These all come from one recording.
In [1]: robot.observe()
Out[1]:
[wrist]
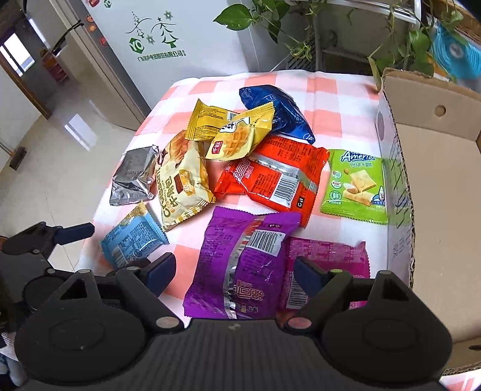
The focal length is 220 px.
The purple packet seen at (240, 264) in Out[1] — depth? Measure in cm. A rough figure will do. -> 17 cm.
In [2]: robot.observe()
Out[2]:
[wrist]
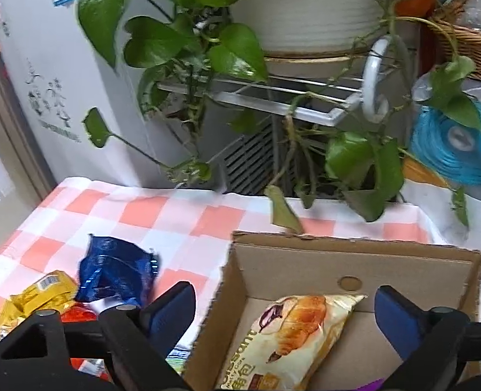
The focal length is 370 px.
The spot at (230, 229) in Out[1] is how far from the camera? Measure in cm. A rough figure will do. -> 20 cm.
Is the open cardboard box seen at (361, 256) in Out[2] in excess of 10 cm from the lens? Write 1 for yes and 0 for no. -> 1
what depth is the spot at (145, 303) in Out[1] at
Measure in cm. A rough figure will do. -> 7 cm.
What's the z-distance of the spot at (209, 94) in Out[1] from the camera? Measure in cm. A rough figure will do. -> 37 cm.
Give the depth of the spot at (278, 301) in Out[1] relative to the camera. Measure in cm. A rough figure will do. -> 18 cm.
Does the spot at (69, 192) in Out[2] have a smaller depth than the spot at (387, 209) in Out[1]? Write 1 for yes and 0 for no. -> 0
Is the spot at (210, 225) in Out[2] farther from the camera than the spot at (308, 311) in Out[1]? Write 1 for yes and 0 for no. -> 1
